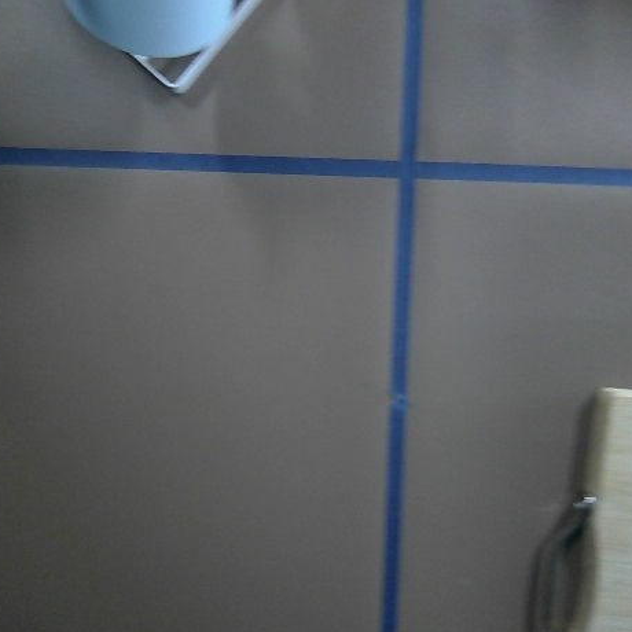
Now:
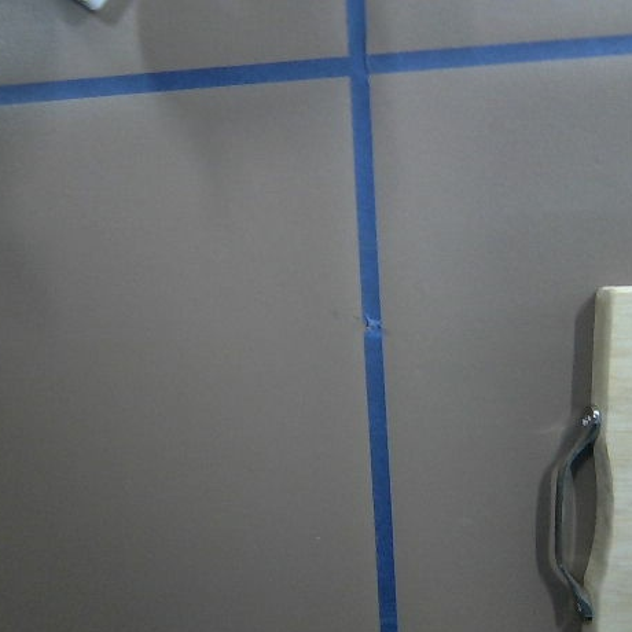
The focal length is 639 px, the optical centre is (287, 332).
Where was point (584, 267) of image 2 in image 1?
[590, 367]
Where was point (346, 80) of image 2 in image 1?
[396, 181]
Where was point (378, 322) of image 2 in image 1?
[403, 396]
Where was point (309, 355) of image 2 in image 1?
[337, 419]
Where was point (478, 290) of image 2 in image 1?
[494, 378]
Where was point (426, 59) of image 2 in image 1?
[468, 171]
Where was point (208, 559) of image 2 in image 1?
[224, 597]
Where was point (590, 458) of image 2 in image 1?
[579, 539]
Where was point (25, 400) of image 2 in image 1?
[73, 434]
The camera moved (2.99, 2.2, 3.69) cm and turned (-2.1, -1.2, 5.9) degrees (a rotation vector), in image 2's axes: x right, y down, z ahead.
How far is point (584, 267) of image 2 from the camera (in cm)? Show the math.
Match in image 1: (590, 367)
Lens distortion: small
With the camera's turn undone = (590, 367) rotated by (2.1, 1.2, -5.9) degrees = (607, 312)
Disparity in y = 312 - 267 = 45 px
Pixels from centre = 312 - 332 = -20 px
Depth = (focal length * move down - pixels from centre * move ahead) / disparity = (639 * 2.2 - (-20) * 3.69) / 45 = (1405.8 - (-73.8)) / 45 = 1479.6 / 45 = 32.9 cm
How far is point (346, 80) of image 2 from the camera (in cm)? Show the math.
Match in image 1: (396, 181)
Lens distortion: small
With the camera's turn undone = (396, 181) rotated by (2.1, 1.2, -5.9) degrees = (393, 144)
Disparity in y = 144 - 80 = 64 px
Pixels from centre = 144 - 332 = -188 px
Depth = (focal length * move down - pixels from centre * move ahead) / disparity = (639 * 2.2 - (-188) * 3.69) / 64 = (1405.8 - (-693.72)) / 64 = 2099.52 / 64 = 32.8 cm
